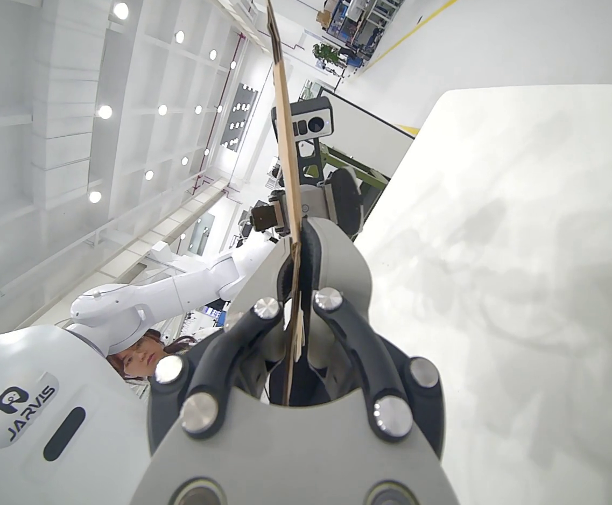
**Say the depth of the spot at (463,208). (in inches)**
Depth: 13.8 in.

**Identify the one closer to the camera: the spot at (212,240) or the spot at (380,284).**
The spot at (380,284) sits closer.

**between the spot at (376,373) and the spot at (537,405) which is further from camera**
The spot at (537,405), it's more distant.

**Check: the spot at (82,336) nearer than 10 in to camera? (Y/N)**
N

